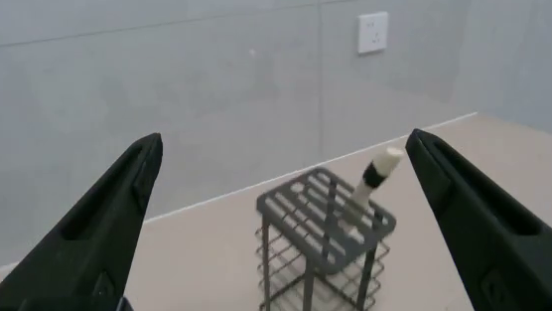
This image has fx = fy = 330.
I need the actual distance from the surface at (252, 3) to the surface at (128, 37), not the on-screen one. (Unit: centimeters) roughly 25.6 centimetres
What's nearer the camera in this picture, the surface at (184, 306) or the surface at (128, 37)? the surface at (184, 306)
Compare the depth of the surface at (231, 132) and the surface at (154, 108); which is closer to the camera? the surface at (154, 108)
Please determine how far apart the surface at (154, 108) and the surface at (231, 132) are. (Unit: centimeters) roughly 18.1 centimetres
